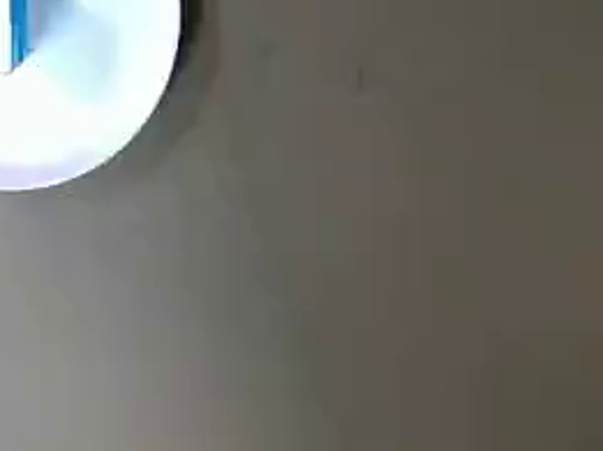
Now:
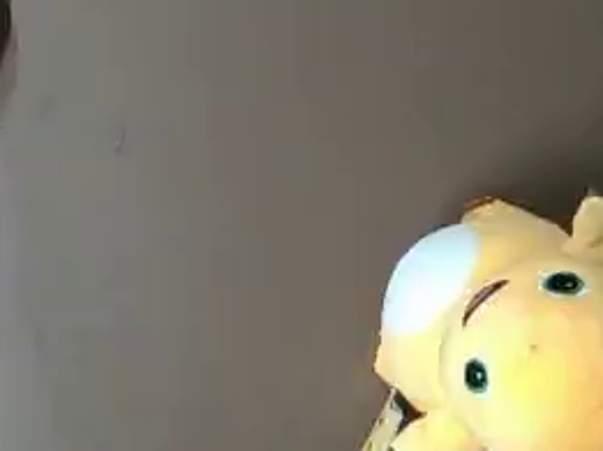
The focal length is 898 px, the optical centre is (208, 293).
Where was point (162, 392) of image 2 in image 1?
[450, 359]
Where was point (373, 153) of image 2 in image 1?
out of view
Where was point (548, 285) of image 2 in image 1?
out of view
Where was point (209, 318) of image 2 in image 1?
[494, 266]
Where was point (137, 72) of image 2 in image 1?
out of view
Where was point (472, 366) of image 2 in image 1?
out of view
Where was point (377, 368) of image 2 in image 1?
out of view
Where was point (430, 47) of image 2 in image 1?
out of view
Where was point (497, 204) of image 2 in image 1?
out of view
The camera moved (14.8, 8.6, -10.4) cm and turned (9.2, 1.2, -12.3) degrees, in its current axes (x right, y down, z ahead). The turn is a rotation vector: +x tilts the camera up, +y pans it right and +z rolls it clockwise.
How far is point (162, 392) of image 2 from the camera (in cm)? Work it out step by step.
In image 1: (450, 359)
Lens distortion: small
With the camera's turn undone = (450, 359) rotated by (-9.2, -1.2, 12.3) degrees = (401, 555)
Parallax in x = 401 - 162 = 239 px
Pixels from centre = 401 - 208 = 193 px
Depth = (focal length * move right - pixels from centre * move ahead) / parallax = (898 * 14.8 - 193 * (-10.4)) / 239 = (13290.4 - (-2007.2)) / 239 = 15297.6 / 239 = 64.0 cm
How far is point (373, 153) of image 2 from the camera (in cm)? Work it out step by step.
In image 1: out of view, so can't triangulate
Depth ~ 60.6 cm
